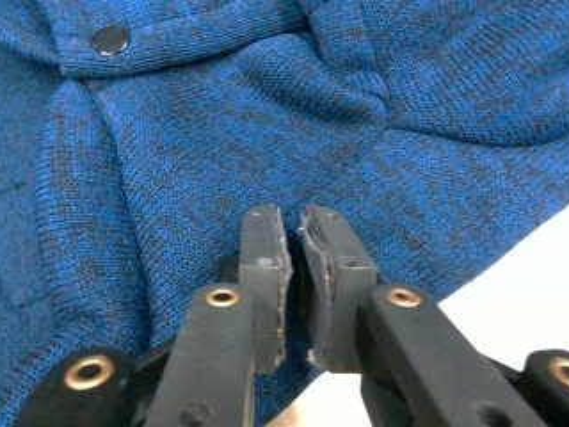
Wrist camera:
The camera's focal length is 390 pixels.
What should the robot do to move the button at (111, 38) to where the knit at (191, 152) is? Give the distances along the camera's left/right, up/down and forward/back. Right by 1.4 inches, down by 2.0 inches and back by 0.5 inches
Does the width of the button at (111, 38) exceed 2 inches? No
